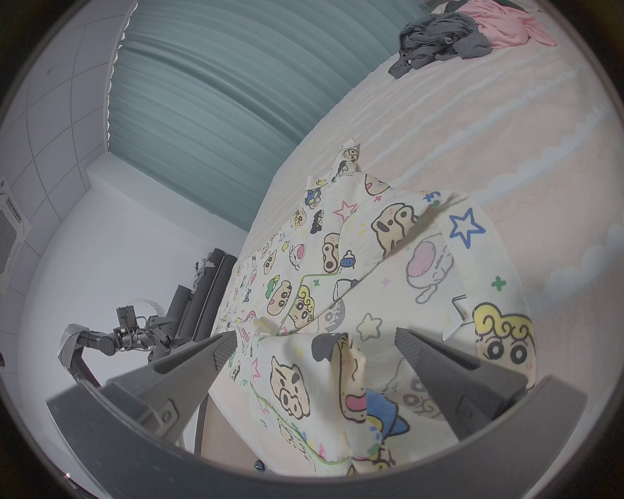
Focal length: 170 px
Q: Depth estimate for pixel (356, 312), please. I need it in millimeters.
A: 133 millimeters
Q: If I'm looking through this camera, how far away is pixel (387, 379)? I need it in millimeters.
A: 82 millimeters
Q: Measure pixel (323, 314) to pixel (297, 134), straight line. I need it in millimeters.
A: 1604 millimeters
